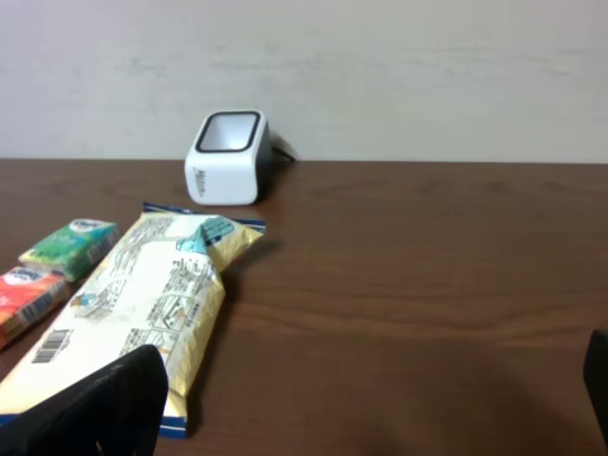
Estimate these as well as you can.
The forward distance from the fingertips along the gripper's pointing direction to the green packet is 10.6 in.
The arm's lateral step to align the jaws with the green packet is 11.1 in left.
